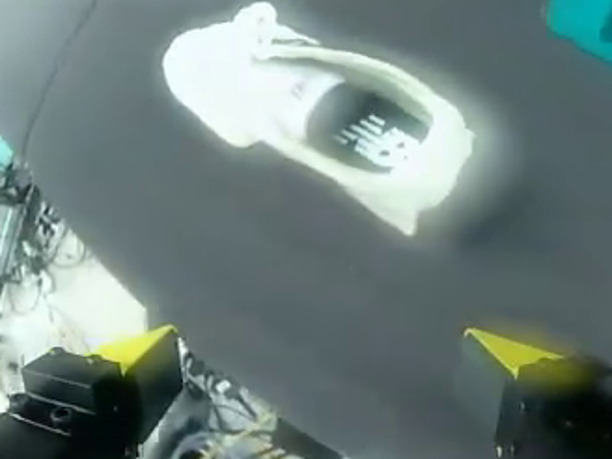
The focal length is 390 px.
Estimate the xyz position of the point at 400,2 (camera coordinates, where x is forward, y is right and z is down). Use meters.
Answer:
(0.305, 0.084, -0.203)

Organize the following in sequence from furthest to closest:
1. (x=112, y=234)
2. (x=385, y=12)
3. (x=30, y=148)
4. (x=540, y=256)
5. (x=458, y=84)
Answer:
(x=30, y=148), (x=112, y=234), (x=385, y=12), (x=458, y=84), (x=540, y=256)

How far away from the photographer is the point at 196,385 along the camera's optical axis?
42.06 inches

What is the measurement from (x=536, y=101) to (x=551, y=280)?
13.9 cm

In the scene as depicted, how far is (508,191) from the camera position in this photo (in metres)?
0.264

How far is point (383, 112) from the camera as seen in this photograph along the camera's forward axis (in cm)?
26.1

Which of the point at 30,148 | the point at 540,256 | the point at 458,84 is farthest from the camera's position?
the point at 30,148

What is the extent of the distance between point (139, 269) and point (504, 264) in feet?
1.120

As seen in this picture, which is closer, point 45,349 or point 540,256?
point 540,256

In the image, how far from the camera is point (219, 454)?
0.982m

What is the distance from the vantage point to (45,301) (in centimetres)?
160.2

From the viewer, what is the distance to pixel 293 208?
325mm

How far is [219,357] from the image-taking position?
0.342m

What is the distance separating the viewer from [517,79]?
26.5 centimetres

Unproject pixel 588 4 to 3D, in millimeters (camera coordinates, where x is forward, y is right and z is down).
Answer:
(194, 204, -158)

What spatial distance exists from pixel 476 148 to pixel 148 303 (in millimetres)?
338

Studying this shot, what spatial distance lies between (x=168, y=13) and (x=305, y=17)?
191mm

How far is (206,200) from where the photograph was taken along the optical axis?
358mm

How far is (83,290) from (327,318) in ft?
5.061

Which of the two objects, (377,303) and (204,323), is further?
(204,323)

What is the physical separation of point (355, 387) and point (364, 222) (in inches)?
5.19

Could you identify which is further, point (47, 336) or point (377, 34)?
point (47, 336)

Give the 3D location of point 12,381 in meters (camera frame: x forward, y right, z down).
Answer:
(1.732, -1.743, 0.946)
